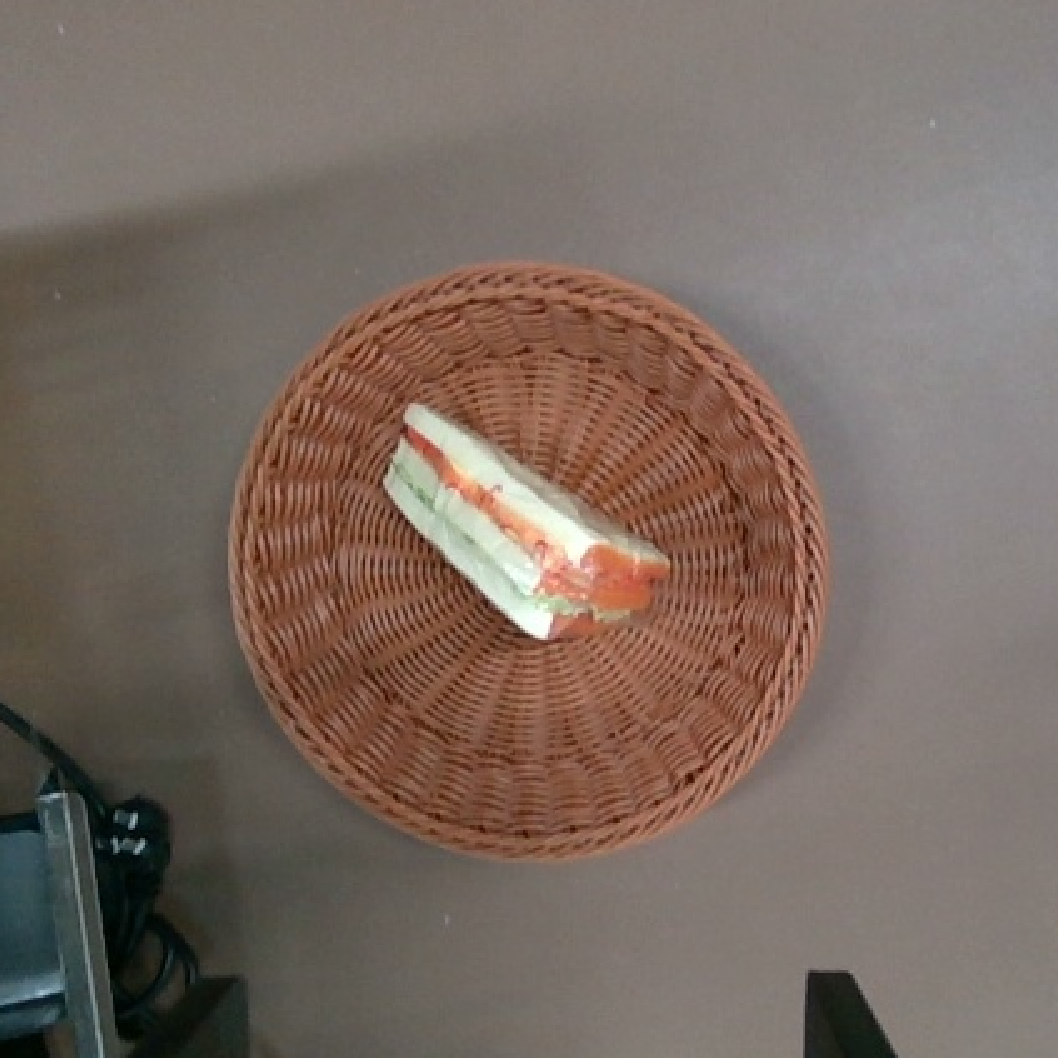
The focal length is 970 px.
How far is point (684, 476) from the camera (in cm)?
50.9
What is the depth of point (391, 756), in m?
0.51
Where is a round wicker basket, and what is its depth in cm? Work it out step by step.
Position in the image: (356, 709)
Edges: (416, 283), (639, 840)
Span in the image = √((639 - 416)² + (840 - 283)²) = 600 px
True span ≈ 29.4 cm
Distance = focal length · true span / span in the image = 970 · 29.4 / 600 = 47.5 cm
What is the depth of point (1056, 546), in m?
0.53
